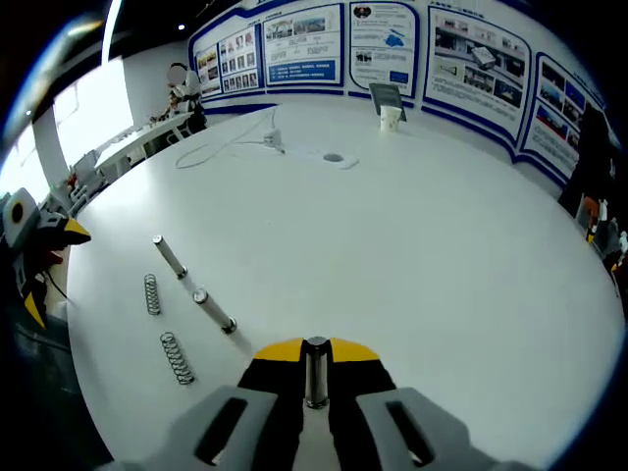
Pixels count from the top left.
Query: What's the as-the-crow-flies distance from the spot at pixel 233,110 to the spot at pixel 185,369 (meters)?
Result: Roughly 3.798 meters
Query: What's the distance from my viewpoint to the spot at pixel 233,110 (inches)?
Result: Roughly 109.9 inches
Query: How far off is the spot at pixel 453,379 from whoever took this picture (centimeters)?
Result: Roughly 12.0 centimeters
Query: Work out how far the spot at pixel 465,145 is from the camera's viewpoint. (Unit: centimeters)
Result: Roughly 58.3 centimeters
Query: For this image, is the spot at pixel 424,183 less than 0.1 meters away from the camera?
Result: No
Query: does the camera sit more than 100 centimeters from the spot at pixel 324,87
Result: Yes
